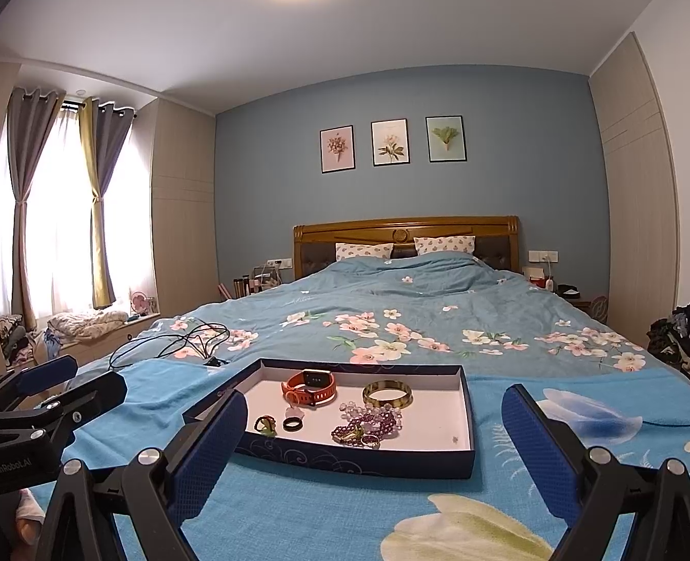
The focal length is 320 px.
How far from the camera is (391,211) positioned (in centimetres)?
242.9

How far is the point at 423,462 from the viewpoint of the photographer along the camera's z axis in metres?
0.217

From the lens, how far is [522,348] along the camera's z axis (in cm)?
69.6

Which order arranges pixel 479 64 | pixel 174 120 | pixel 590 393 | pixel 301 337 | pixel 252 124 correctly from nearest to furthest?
1. pixel 590 393
2. pixel 301 337
3. pixel 479 64
4. pixel 174 120
5. pixel 252 124

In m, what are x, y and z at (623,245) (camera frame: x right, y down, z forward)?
(2.053, -0.316, 1.660)

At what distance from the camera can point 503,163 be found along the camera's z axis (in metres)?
2.103

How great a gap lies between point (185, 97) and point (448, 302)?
2837mm

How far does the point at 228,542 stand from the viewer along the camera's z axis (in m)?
0.156

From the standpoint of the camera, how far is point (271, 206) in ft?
9.050

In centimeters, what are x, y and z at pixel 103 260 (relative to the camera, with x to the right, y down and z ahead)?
(-196.4, -20.1, 200.2)

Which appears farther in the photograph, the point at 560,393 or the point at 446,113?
the point at 446,113

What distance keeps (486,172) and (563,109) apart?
958mm

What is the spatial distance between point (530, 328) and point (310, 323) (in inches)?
26.99

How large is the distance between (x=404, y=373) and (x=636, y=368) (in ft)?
1.860

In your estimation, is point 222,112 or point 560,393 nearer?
point 560,393

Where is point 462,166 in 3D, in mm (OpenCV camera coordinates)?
(889, -895, 2211)

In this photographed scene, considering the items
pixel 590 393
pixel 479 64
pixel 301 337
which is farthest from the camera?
pixel 479 64

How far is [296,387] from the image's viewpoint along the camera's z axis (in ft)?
1.361

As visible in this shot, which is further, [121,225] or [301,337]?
[121,225]

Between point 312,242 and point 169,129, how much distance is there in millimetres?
1720

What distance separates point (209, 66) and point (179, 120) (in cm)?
68.0

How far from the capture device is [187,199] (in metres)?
2.610

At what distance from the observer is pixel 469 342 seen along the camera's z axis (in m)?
0.840
